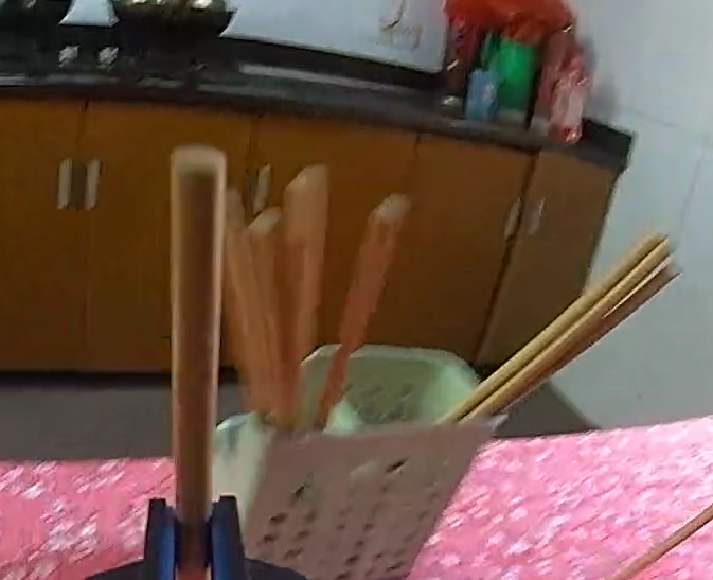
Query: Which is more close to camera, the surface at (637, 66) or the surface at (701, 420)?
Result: the surface at (701, 420)
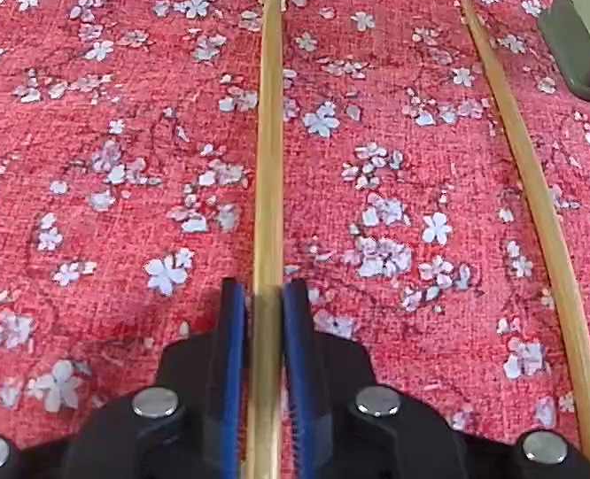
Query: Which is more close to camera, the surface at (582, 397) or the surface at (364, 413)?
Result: the surface at (364, 413)
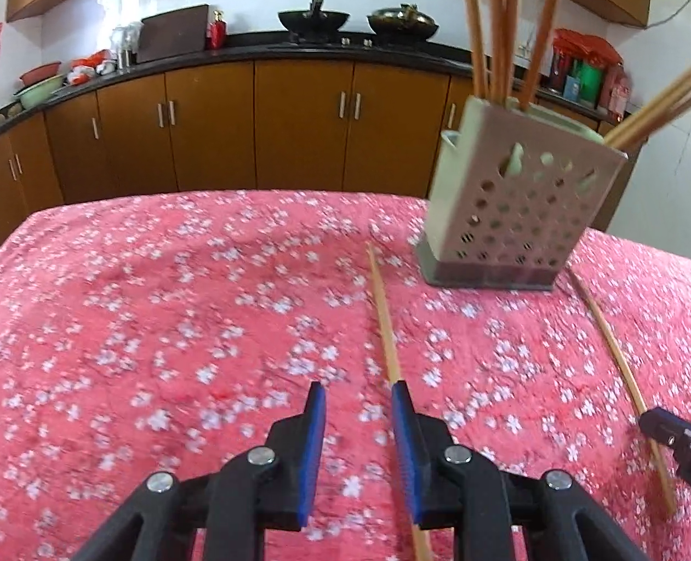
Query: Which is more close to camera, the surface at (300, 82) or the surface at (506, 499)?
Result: the surface at (506, 499)
